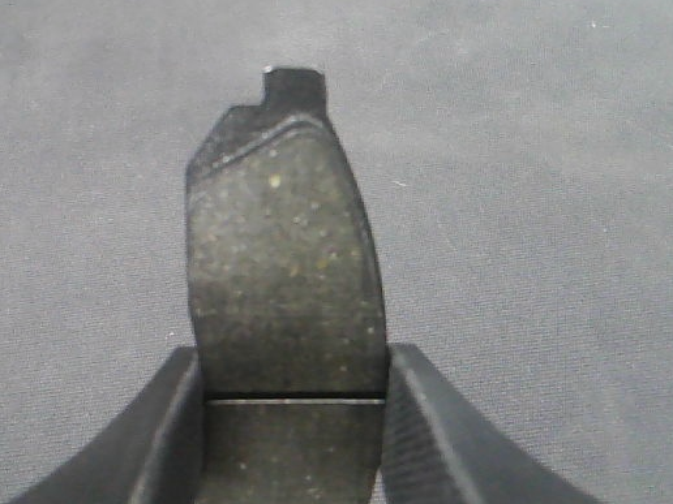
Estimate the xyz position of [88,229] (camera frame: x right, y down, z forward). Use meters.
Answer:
(-0.180, -0.016, 0.459)

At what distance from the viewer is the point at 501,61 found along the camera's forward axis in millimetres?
552

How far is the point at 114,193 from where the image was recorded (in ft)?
1.573

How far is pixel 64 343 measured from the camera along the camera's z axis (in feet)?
1.337

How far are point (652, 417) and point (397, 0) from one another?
16.36 inches

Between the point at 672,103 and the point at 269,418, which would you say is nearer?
the point at 269,418

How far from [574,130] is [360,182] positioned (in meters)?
0.170

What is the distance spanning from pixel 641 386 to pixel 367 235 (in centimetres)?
33.5

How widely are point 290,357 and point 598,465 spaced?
12.20 inches

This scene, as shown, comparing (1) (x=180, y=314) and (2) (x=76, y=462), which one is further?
(1) (x=180, y=314)

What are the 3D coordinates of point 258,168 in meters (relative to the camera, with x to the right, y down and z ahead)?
(-0.013, -0.014, 0.110)

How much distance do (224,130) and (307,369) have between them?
0.046 m

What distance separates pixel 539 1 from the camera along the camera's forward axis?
1.957 ft

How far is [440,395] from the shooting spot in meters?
0.099

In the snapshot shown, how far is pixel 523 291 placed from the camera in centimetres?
42.6

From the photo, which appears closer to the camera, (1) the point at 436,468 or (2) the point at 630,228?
(1) the point at 436,468

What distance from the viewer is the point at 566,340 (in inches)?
16.04

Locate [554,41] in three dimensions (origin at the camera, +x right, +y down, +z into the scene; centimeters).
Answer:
(18.7, -18.2, 56.5)

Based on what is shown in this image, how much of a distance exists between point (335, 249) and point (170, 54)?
0.516m

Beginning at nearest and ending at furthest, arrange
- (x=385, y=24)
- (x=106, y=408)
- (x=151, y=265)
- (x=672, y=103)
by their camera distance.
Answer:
(x=106, y=408) < (x=151, y=265) < (x=672, y=103) < (x=385, y=24)

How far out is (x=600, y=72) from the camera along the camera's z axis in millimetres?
541

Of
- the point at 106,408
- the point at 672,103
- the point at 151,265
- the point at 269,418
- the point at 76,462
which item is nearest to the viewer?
the point at 76,462

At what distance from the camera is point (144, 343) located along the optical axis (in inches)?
16.12
